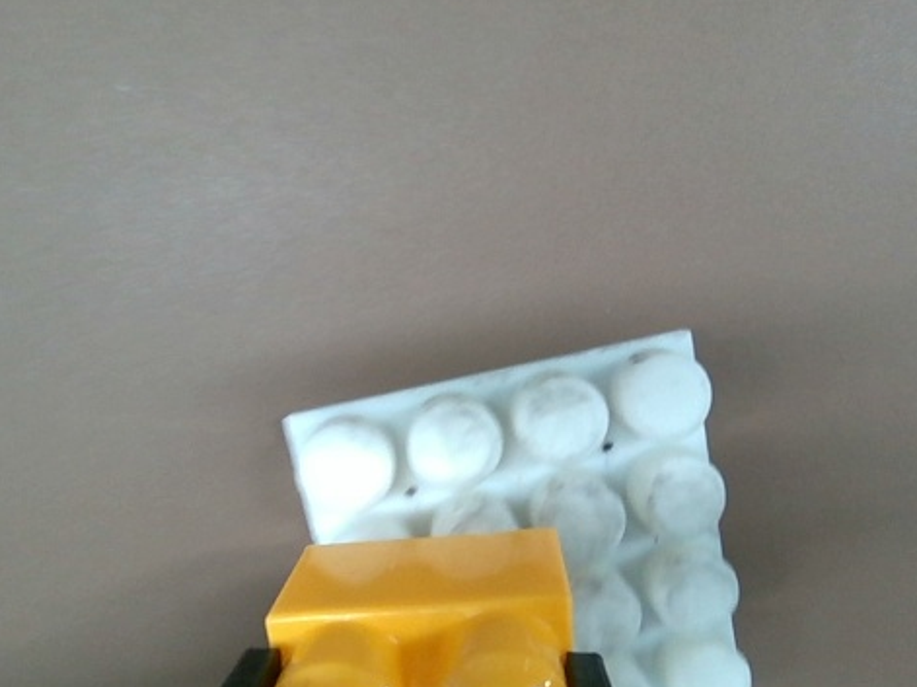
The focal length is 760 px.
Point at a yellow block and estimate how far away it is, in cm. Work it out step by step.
Location: (417, 637)
Edges: (285, 669), (562, 652)
Size in pixels = √((562 - 285)² + (669 - 652)²) = 278 px
True size ≈ 5.4 cm
Depth = focal length × true size / size in pixels = 760 × 5.4 / 278 = 14.8 cm
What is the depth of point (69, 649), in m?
0.238
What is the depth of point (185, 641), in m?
0.242
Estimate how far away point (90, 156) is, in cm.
21.3
